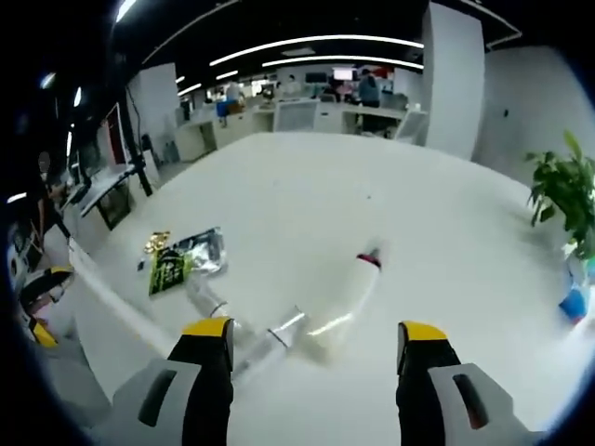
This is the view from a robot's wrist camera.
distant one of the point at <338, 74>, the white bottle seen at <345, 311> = The point at <338, 74>.
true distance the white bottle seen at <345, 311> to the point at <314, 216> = 0.21 meters.
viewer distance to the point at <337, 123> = 1.96 meters.
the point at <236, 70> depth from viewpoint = 3.71 meters.
